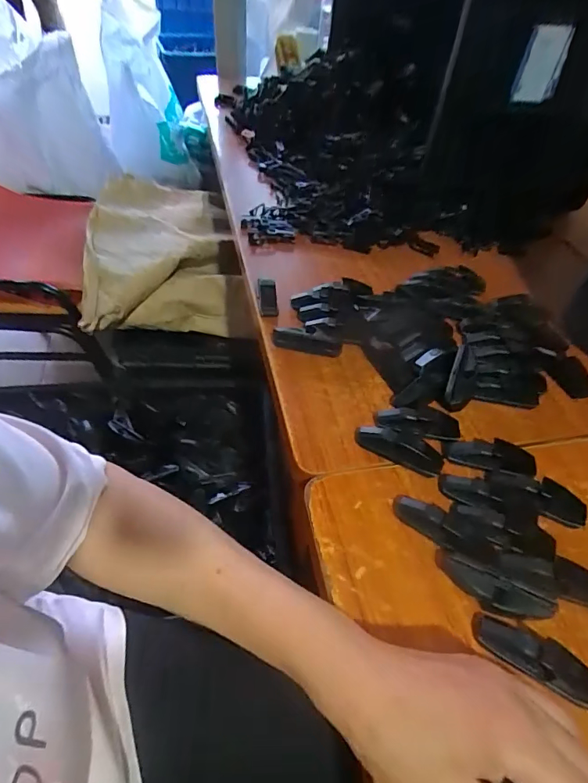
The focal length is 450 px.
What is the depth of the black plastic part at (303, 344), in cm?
46.9
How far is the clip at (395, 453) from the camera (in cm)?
38.5
